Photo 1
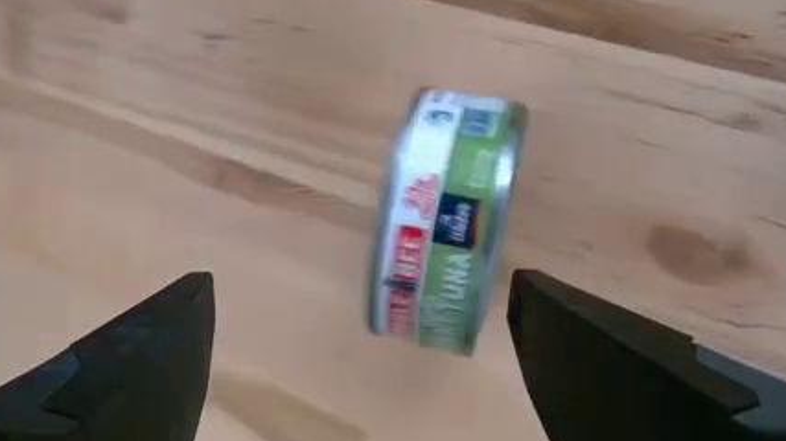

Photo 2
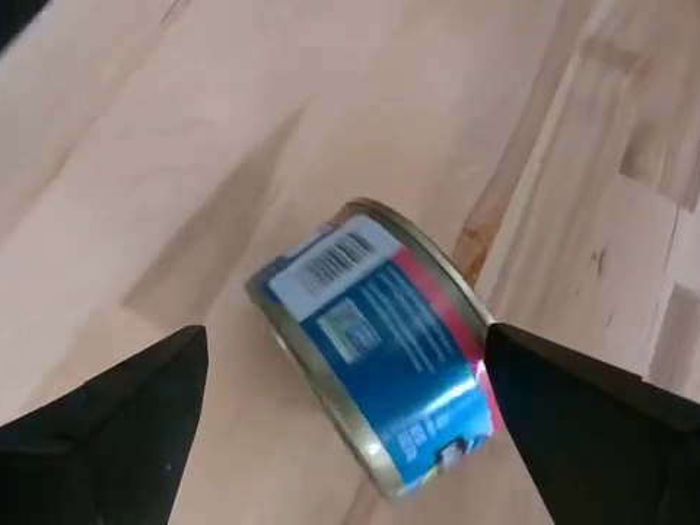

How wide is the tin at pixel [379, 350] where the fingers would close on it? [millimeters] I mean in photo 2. 45 mm.
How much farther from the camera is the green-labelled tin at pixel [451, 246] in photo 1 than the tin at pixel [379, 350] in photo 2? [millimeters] 49 mm.
